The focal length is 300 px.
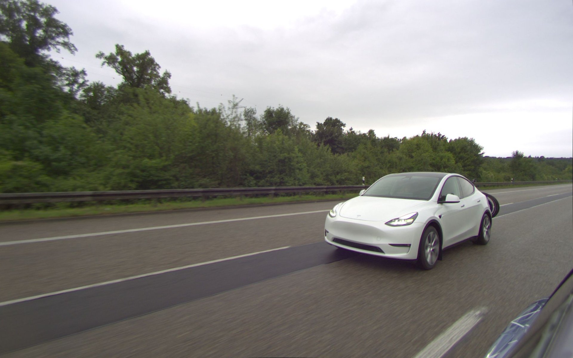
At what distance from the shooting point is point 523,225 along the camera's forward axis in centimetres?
924

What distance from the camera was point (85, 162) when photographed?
15.0m

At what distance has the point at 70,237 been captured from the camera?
688 centimetres

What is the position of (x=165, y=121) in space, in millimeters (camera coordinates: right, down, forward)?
(-6087, -2701, 15433)

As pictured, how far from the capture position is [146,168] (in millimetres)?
14964

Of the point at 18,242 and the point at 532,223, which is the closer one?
the point at 18,242

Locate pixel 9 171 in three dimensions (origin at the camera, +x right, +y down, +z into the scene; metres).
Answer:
(-10.21, -0.13, 11.06)

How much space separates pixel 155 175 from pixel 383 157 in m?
27.6

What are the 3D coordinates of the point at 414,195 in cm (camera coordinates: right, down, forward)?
(269, 39, 605)

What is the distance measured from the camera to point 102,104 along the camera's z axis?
168 ft

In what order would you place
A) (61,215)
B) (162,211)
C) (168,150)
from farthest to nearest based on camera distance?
(168,150) > (162,211) > (61,215)

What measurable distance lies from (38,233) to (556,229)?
13899 millimetres

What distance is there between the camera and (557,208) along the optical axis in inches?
558

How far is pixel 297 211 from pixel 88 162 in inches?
468

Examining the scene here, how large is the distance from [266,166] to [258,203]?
6221mm

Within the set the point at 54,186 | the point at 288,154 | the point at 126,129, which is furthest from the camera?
the point at 288,154

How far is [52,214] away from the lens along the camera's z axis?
934cm

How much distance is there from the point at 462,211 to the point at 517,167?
7410 cm

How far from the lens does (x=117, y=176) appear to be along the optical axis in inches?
547

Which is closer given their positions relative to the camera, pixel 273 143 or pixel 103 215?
pixel 103 215

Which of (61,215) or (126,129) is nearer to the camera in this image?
(61,215)

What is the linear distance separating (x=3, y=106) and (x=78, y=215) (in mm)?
9090

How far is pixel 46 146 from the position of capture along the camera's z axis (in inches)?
499
